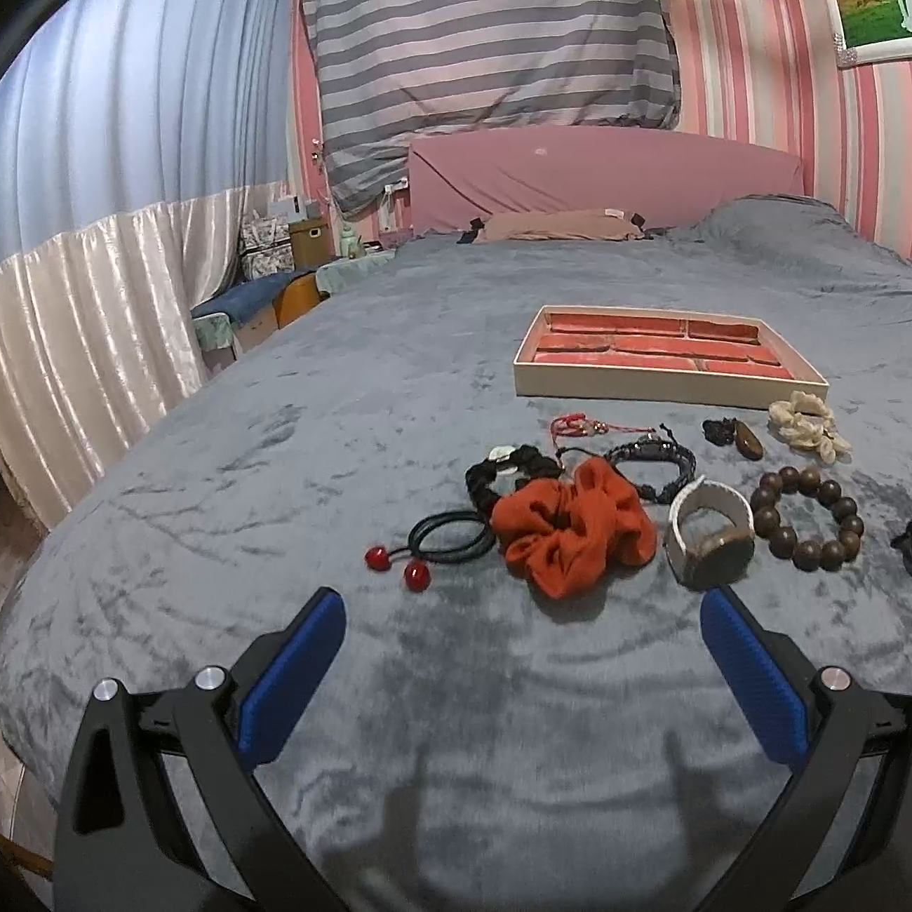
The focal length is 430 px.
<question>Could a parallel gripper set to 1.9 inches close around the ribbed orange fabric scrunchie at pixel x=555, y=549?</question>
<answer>No.</answer>
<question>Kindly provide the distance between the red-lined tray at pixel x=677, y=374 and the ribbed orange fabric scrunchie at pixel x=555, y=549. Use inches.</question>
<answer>9.7 inches.</answer>
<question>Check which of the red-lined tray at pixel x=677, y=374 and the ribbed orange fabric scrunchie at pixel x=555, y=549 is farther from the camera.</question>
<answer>The red-lined tray.</answer>
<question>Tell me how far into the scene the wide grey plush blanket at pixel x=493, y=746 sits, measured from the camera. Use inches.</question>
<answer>6.3 inches.</answer>
